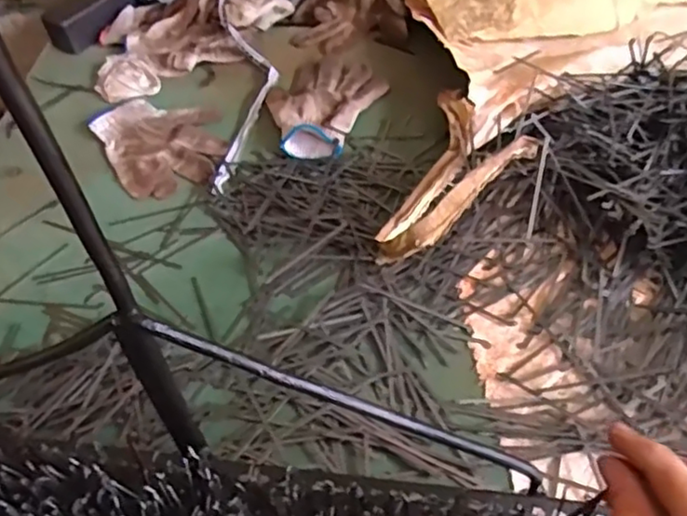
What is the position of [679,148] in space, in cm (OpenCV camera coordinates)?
(32.6, -10.6, 62.9)

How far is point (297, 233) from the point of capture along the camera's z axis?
25.52 inches

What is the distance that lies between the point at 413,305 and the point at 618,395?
0.182 metres

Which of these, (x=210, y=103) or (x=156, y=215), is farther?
(x=210, y=103)

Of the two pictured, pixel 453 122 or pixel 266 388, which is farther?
pixel 453 122

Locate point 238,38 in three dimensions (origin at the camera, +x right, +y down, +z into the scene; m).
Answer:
(-0.142, -0.298, 0.880)

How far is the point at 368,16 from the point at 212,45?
216 millimetres

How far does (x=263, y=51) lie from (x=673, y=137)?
1.703 ft

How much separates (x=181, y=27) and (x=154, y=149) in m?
0.237

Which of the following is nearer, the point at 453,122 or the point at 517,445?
the point at 517,445

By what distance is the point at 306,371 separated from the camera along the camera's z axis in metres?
0.544

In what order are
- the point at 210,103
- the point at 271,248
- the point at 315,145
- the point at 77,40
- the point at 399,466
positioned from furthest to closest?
the point at 77,40
the point at 210,103
the point at 315,145
the point at 271,248
the point at 399,466

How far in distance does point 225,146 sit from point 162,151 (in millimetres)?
74

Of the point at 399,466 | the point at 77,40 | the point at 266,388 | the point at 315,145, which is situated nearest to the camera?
the point at 399,466

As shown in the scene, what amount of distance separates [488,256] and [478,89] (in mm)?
201

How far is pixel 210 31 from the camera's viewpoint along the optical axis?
34.98 inches

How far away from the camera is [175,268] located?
25.38 inches

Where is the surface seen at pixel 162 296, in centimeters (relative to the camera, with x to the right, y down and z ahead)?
(-17.1, 3.7, 61.4)

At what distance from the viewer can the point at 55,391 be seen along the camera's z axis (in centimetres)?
55.3

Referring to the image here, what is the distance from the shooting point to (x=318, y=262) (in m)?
0.625

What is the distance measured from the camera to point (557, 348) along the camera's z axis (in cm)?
54.4

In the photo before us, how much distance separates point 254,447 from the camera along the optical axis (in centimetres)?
50.5

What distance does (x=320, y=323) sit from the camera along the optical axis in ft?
1.889
